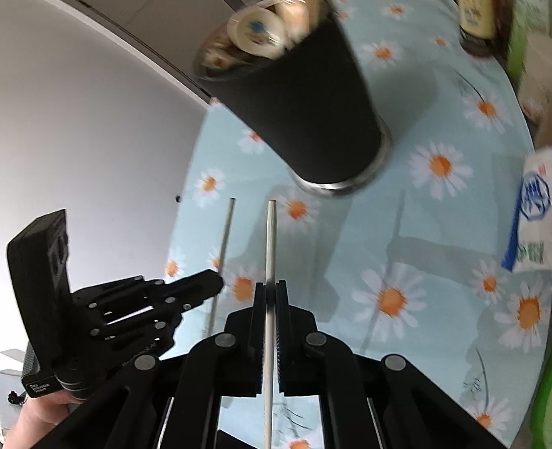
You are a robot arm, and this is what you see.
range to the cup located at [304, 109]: 15 cm
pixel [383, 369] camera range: 6 cm
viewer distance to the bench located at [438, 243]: 19 cm
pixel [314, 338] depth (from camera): 8 cm
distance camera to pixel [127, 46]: 107 cm
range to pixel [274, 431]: 20 cm
